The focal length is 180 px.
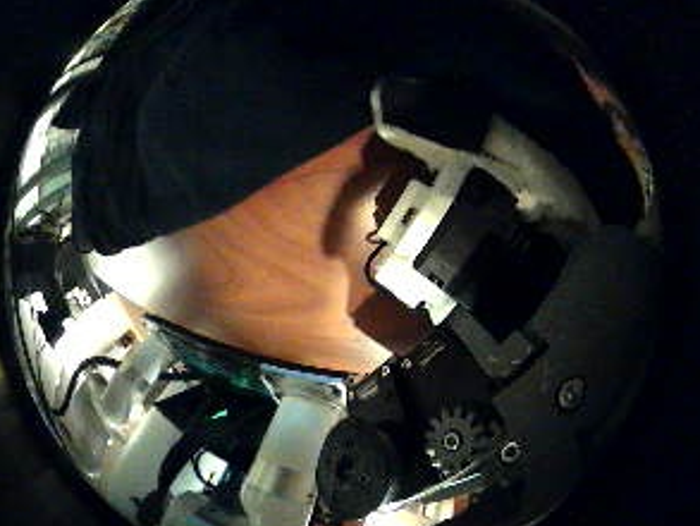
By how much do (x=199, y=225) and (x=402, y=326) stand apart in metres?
0.125

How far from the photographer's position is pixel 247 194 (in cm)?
7.0

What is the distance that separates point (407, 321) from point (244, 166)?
104mm

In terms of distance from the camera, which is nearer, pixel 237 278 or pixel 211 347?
pixel 237 278

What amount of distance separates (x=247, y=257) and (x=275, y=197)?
1.44 inches

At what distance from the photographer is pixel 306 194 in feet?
0.221

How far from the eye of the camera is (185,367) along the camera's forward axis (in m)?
0.360

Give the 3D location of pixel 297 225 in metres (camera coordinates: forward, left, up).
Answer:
(0.074, 0.022, 0.016)

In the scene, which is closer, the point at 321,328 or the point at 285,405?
the point at 321,328

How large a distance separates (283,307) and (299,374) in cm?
18.0

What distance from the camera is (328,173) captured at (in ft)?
0.205

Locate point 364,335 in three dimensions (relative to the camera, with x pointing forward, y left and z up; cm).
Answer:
(9.7, -0.8, -4.0)

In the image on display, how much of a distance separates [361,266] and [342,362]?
73 millimetres

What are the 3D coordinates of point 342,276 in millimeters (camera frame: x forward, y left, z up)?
(81, 3, -6)

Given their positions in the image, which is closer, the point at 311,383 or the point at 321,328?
the point at 321,328

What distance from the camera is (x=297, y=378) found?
224mm

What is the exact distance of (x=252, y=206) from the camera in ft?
0.237

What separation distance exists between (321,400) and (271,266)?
24.9 centimetres

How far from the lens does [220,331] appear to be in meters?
0.123

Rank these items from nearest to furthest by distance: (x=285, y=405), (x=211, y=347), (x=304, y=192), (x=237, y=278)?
(x=304, y=192) → (x=237, y=278) → (x=285, y=405) → (x=211, y=347)

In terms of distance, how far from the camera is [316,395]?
0.747ft

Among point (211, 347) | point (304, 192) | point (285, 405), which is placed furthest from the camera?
point (211, 347)

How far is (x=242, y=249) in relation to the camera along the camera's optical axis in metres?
0.083
